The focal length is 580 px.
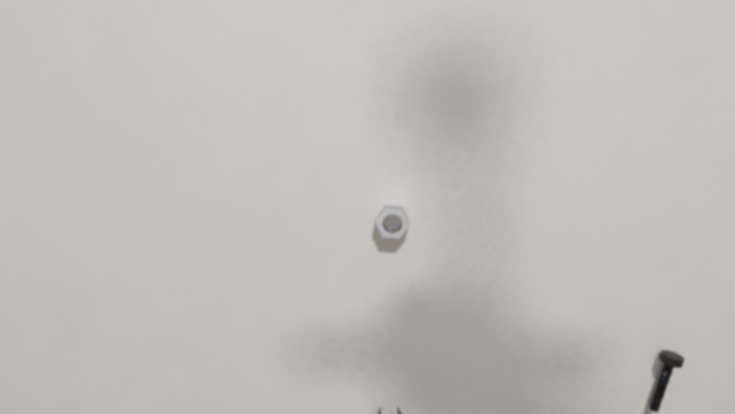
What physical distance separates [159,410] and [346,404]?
91 millimetres

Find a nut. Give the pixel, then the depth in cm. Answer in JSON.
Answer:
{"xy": [392, 232], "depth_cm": 25.0}

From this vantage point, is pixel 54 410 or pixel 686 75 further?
pixel 54 410

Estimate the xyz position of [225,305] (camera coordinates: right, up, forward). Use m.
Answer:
(-0.066, -0.045, 0.265)

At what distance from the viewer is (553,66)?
0.777ft

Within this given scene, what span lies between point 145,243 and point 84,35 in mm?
92

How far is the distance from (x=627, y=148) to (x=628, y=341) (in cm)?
8.8

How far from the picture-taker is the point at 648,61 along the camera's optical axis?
0.771ft

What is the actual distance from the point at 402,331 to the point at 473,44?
0.426ft

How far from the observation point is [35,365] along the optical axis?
27.6 centimetres

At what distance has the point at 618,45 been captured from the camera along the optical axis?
23.4 centimetres

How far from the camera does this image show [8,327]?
0.27 m

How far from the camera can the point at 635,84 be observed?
237 mm

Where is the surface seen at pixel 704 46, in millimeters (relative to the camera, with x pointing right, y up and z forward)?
(136, 65, 233)

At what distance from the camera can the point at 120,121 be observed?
249 mm

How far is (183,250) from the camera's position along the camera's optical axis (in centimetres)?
26.0

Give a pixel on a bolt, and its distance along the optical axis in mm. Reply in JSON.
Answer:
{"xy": [668, 367], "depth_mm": 257}
